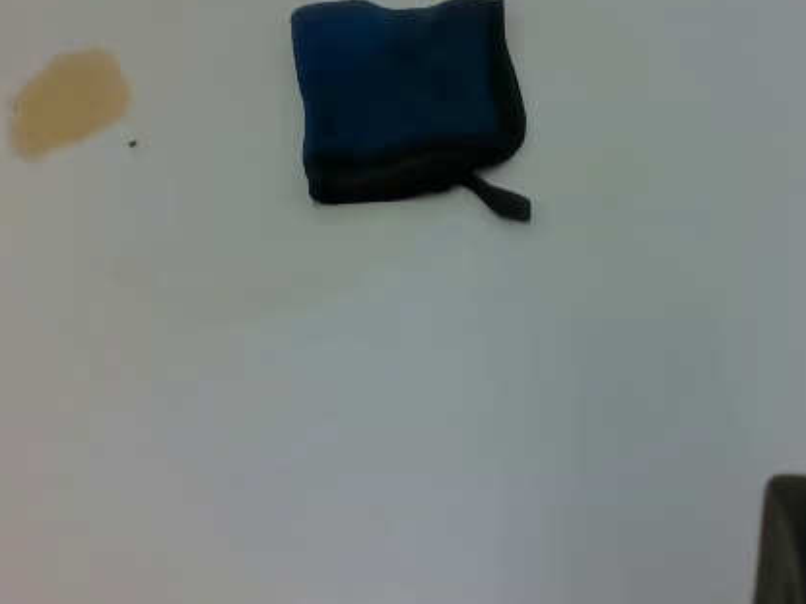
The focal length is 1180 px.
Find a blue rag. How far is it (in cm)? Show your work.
Pixel: (406, 101)
Opposite edges: (304, 119), (523, 105)
Size in pixels = √((523 − 304)² + (119 − 105)²) = 219 px
True size ≈ 10.6 cm
Depth = focal length × true size ÷ size in pixels = 1180 × 10.6 ÷ 219 = 57.1 cm
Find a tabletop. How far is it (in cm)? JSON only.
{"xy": [657, 381], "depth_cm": 49.8}
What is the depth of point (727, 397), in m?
0.49
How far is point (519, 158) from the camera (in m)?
0.57
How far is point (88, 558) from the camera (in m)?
0.47
